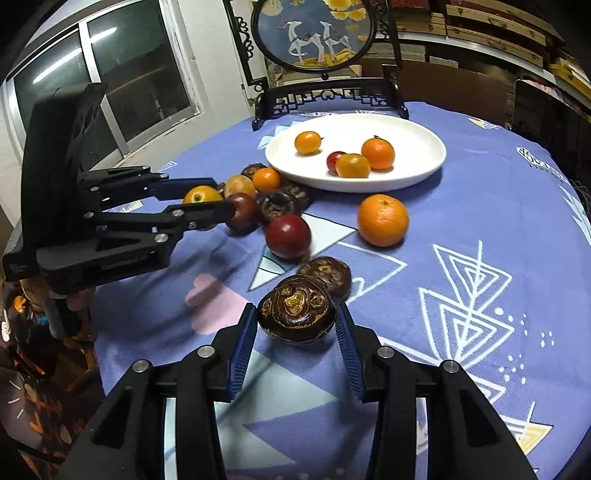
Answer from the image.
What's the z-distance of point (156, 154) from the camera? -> 1049mm
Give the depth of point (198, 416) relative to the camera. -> 47mm
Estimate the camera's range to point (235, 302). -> 177mm
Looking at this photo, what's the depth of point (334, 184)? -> 214mm
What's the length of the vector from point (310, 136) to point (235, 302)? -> 249mm
